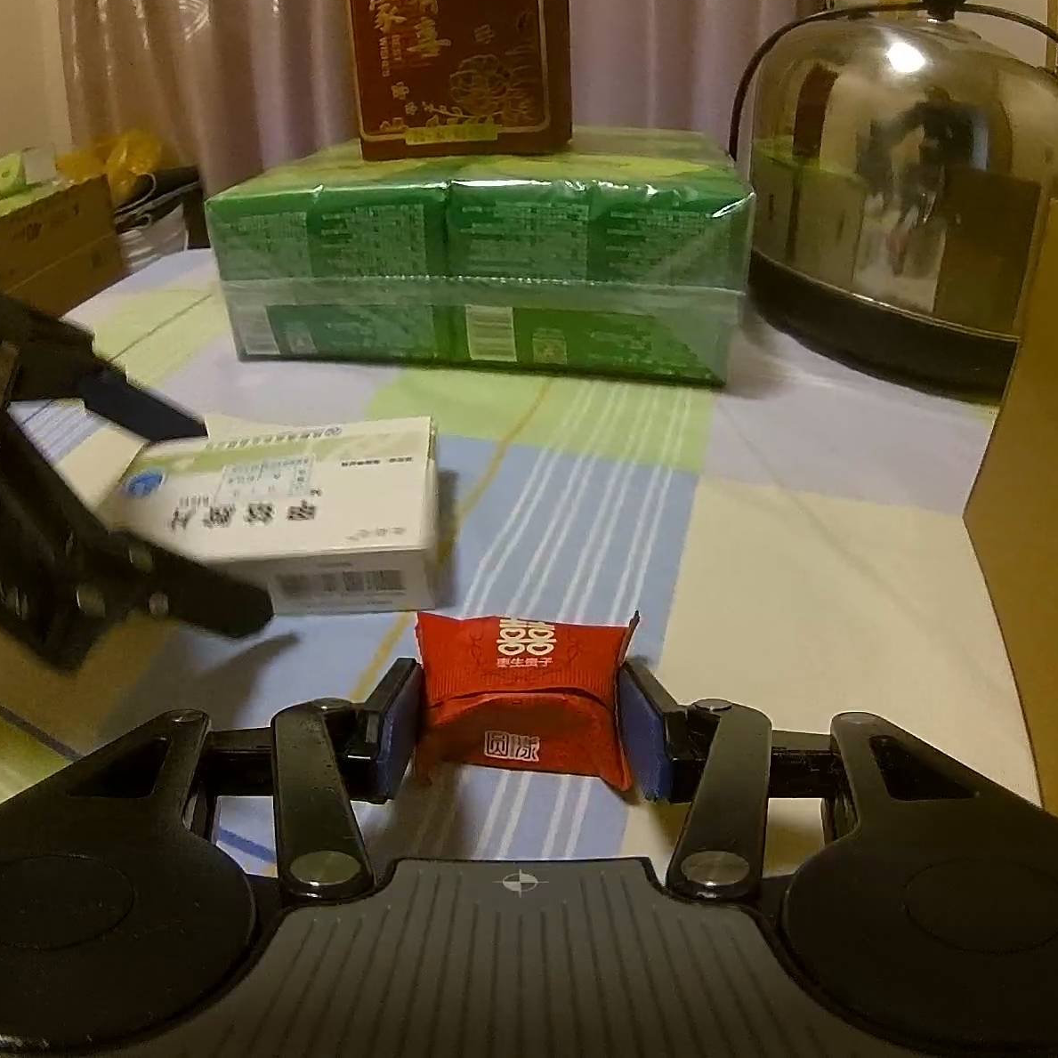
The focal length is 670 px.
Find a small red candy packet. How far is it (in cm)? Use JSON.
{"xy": [518, 694], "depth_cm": 13.1}
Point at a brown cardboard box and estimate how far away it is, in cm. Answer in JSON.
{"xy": [53, 252], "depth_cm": 87.5}
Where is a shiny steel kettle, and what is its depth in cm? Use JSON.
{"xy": [913, 156], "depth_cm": 25.6}
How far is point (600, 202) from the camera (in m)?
0.251
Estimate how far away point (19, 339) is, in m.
0.165
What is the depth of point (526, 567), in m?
0.208
